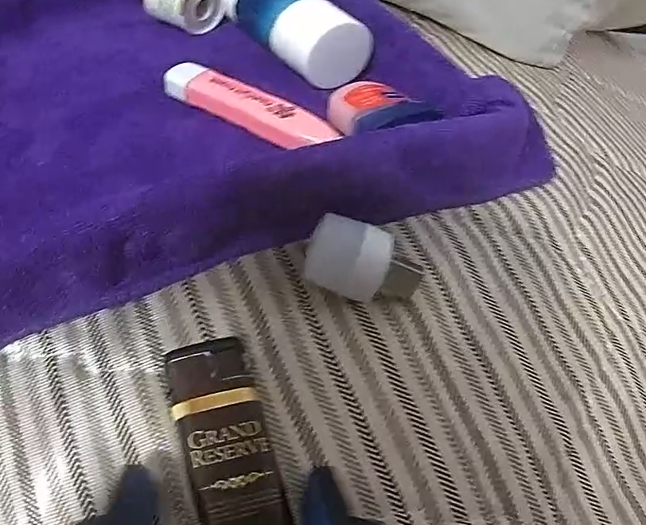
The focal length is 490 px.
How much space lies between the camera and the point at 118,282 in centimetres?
13.0

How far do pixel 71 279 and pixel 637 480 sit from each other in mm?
194

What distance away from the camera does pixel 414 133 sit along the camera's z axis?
5.85 inches

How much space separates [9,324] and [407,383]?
11.8cm

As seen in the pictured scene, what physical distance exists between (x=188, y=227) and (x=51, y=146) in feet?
0.295

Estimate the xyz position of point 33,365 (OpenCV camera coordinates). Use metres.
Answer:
(-0.084, 0.028, 0.123)

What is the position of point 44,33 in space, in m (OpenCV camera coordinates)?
(-0.142, -0.135, 0.218)

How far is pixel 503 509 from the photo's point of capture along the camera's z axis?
0.123 m

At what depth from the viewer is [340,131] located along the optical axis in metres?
0.183

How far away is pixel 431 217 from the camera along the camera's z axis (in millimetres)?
181

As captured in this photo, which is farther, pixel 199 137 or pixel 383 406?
pixel 199 137

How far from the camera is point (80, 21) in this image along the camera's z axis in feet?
0.740

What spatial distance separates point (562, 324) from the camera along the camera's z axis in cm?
16.5

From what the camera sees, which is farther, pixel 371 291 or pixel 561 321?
pixel 561 321

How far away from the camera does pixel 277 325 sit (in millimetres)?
144

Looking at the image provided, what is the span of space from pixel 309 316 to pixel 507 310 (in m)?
0.071

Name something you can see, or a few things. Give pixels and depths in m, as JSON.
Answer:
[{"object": "white plug", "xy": [350, 256], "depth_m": 0.139}, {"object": "purple towel", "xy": [44, 160], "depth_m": 0.165}, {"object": "Grand Reserve box", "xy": [239, 495], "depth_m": 0.106}]
